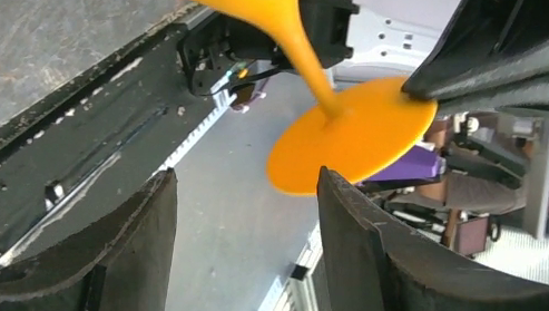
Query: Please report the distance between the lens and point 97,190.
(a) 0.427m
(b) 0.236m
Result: (a) 0.427m
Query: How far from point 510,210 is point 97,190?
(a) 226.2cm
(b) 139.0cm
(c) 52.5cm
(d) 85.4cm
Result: (b) 139.0cm
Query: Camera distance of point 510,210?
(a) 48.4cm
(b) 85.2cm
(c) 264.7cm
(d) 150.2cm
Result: (d) 150.2cm
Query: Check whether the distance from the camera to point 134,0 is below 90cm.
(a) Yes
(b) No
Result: (a) Yes
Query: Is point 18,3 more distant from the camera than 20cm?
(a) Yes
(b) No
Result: (a) Yes
